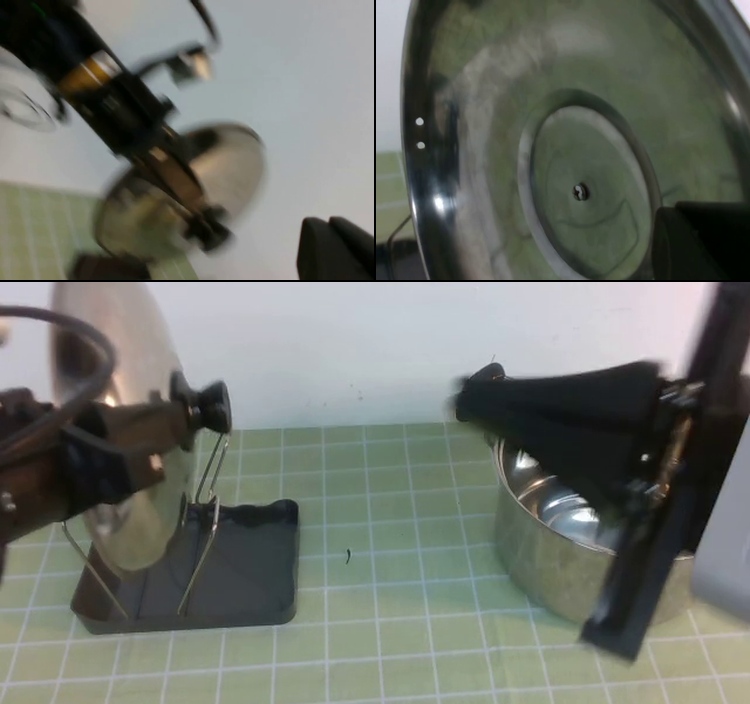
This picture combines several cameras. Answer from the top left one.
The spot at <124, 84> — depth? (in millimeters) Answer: 269 mm.
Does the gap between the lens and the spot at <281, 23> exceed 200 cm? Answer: No.
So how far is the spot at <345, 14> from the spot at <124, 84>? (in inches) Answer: 20.5 in.
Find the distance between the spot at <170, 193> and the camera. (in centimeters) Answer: 32.4 cm.
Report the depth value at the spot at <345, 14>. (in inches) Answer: 24.7 in.
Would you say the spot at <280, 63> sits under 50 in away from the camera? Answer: Yes.
